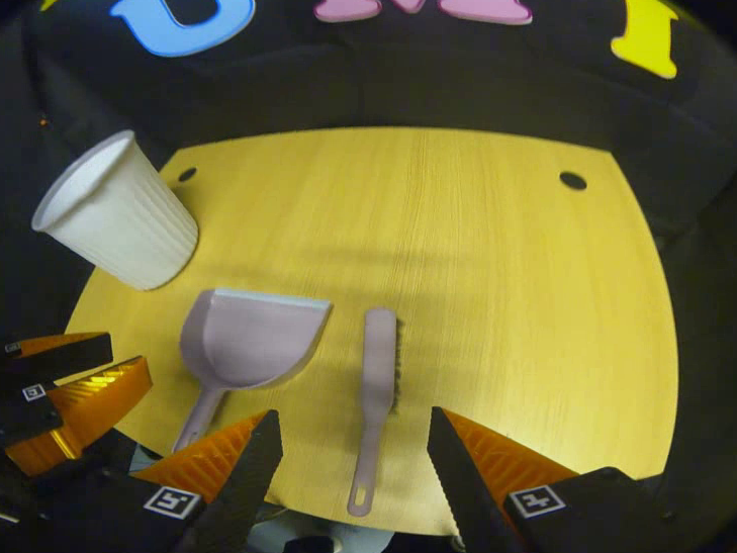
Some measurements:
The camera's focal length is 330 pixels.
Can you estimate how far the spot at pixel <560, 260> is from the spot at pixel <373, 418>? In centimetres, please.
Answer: About 34.9 centimetres.
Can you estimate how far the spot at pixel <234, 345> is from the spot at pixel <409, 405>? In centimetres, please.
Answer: About 24.2 centimetres.
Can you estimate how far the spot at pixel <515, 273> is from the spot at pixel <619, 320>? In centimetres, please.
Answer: About 17.7 centimetres.
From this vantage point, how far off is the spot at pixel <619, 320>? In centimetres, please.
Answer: About 34.7 centimetres.
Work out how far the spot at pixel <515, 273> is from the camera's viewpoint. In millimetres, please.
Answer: About 407 millimetres.
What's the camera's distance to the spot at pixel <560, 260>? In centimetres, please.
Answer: About 40.8 centimetres.
